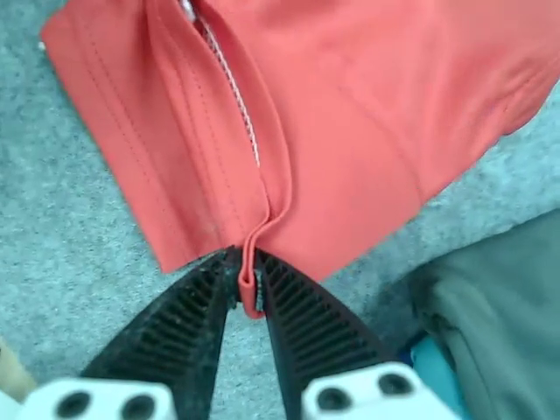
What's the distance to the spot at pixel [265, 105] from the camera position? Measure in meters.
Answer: 0.149 m
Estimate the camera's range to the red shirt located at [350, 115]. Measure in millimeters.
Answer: 167 mm
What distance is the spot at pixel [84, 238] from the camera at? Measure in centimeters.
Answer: 17.5 cm
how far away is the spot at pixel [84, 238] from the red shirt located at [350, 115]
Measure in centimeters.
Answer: 12.7 cm
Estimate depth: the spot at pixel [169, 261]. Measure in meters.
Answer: 0.173 m
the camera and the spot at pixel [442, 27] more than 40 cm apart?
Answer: no
